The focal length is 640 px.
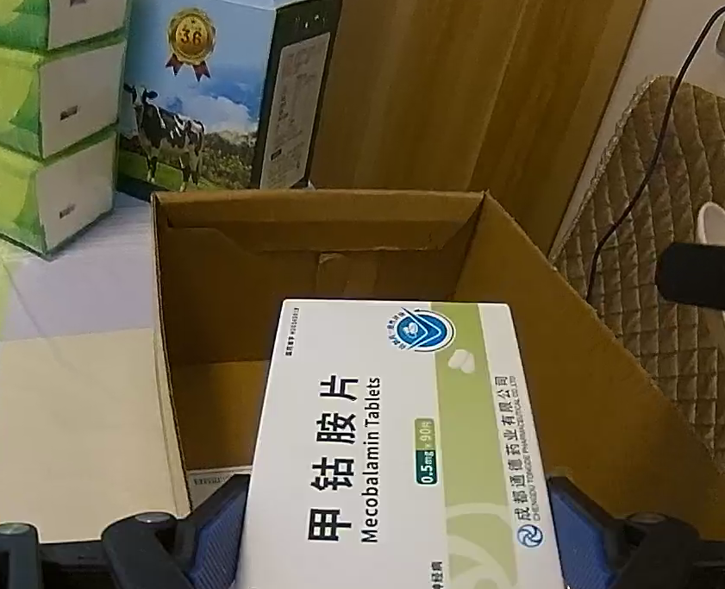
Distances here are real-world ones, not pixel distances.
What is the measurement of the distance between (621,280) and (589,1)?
1.204ft

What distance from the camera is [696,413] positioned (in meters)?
0.656

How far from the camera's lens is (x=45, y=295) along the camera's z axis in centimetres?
44.1

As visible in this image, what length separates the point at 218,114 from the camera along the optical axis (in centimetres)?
49.5

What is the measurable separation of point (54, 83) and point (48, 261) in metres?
0.144

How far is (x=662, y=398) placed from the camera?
271mm

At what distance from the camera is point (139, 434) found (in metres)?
0.364

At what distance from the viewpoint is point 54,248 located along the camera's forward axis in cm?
47.6

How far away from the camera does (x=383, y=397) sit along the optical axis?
16.1 cm

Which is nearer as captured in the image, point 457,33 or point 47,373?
point 47,373

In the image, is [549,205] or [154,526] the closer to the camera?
[154,526]

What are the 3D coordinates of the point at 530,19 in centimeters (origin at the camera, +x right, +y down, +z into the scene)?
(20.1, -34.2, 72.5)

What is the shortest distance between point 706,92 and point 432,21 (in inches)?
13.24

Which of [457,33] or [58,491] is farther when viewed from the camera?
[457,33]

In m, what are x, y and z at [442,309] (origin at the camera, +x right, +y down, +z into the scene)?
(0.024, 0.004, 0.189)

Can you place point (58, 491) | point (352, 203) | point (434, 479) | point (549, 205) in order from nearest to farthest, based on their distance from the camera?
1. point (434, 479)
2. point (58, 491)
3. point (352, 203)
4. point (549, 205)

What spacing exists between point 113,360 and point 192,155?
0.653 ft

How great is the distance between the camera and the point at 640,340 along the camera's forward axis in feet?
2.431

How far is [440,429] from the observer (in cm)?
15.2

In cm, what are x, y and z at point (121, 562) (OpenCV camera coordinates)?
(-3.5, 3.7, 8.2)

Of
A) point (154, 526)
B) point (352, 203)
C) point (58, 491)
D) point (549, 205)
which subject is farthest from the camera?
point (549, 205)

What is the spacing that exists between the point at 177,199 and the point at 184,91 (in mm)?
200

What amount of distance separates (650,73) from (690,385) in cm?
42.6
